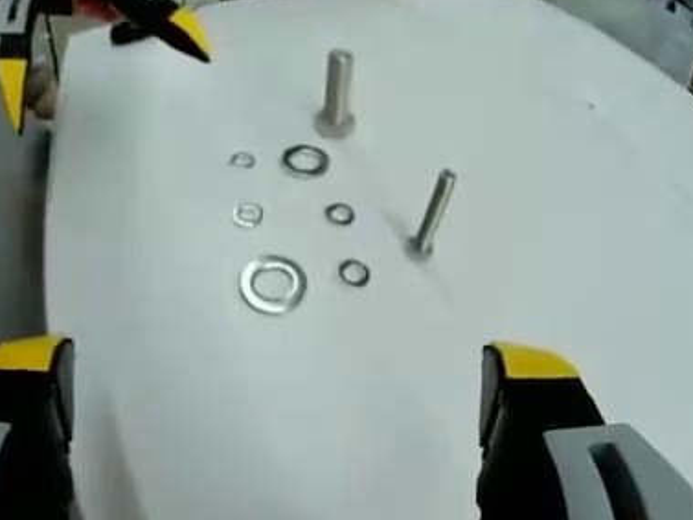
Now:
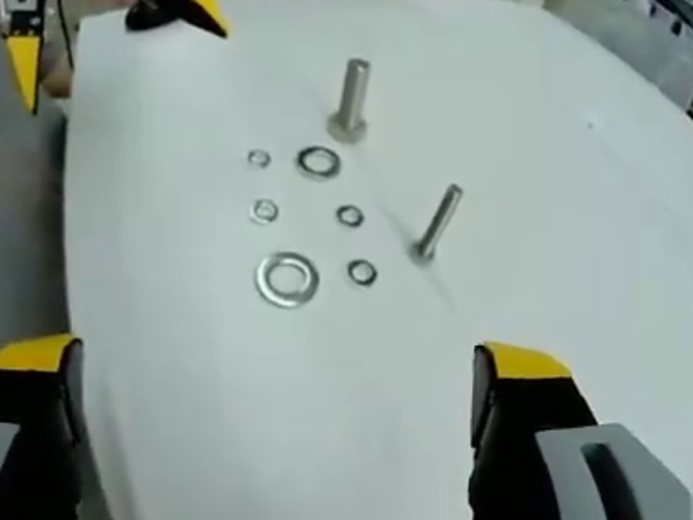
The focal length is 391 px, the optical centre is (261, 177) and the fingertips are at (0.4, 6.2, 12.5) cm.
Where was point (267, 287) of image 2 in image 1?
[252, 293]
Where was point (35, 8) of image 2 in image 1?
[24, 30]
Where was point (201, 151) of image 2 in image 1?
[184, 158]
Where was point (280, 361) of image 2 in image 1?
[267, 371]
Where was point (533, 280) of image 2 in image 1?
[538, 268]
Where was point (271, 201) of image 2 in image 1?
[255, 203]
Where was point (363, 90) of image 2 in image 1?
[347, 83]
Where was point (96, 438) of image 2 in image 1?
[91, 440]
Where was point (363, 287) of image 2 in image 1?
[355, 288]
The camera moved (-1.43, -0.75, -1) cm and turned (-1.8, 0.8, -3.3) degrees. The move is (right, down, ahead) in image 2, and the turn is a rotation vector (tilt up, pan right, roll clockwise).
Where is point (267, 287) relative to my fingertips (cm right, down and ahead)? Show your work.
Match in image 1: (252, 293)
Lens distortion: small
Without the rotation = (252, 293) rotated by (1.8, -0.8, 3.3) degrees = (240, 279)
Shift in x = 240 - 267 = -27 px
Pixels from centre = 240 - 261 = -21 px
Depth = (focal length × move right - pixels from centre × move ahead) / shift = (391 × (-1.43) - (-21) × (-1)) / (-27) = (-559.13 - 21) / (-27) = -580.13 / (-27) = 21.5 cm
Right of the camera ≈ 0.4 cm
Down from the camera ≈ 6.2 cm
From the fingertips = (right, down, depth) - fingertips = (0.4, 6.2, 21.5) - (0.4, 6.2, 12.5) = (0.0, 0.0, 9.0) cm
Between the fingers? no
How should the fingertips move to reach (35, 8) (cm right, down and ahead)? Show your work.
Match in image 1: (24, 30)
Lens distortion: too large to triangulate
Estimated depth ≈ 20.5 cm
Right of the camera ≈ -14.6 cm
Down from the camera ≈ -11.0 cm
From the fingertips = (right, down, depth) - fingertips = (-14.6, -11.0, 20.5) - (0.4, 6.2, 12.5) = (-15.0, -17.2, 8.0) cm
Between the fingers? no
